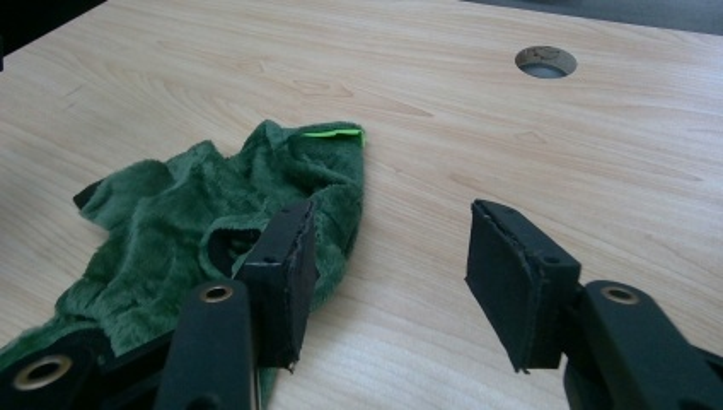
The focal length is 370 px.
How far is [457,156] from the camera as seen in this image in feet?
0.85

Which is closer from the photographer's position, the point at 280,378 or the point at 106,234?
the point at 280,378

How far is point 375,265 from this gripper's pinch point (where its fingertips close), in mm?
107

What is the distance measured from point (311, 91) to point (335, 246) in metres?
0.19

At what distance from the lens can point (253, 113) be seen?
0.31m

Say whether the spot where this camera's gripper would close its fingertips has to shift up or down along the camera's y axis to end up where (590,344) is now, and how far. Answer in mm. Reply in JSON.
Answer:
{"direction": "down", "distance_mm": 16}

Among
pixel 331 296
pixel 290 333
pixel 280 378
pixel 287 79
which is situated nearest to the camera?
pixel 290 333

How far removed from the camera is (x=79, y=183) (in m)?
0.28

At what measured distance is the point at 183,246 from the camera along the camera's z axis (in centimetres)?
21.3

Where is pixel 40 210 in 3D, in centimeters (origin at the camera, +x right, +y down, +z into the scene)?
(-23.5, 0.5, 27.0)

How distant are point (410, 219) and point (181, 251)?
135 mm

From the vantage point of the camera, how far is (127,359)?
2.40 inches

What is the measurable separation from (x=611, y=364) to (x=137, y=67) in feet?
1.49

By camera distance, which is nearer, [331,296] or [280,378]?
[280,378]

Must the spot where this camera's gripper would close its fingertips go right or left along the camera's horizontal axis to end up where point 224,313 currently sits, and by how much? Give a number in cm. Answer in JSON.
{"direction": "left", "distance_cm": 3.2}

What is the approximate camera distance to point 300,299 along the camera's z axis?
8.0 cm

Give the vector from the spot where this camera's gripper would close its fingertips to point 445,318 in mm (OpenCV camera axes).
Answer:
(35, 53, 80)

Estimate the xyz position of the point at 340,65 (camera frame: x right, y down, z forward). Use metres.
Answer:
(-0.019, -0.129, 0.344)

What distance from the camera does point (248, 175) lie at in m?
0.26

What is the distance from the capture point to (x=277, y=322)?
7.2 cm

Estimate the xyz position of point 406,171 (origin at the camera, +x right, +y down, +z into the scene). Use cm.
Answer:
(3.2, -2.3, 25.7)

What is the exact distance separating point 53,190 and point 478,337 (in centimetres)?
31.8

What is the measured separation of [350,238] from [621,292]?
0.16 m

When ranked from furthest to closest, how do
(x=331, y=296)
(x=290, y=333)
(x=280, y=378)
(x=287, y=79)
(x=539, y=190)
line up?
(x=287, y=79) > (x=539, y=190) > (x=331, y=296) > (x=280, y=378) > (x=290, y=333)

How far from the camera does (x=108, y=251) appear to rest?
0.21m

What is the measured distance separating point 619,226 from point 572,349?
0.18m

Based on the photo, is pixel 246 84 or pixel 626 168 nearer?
pixel 626 168
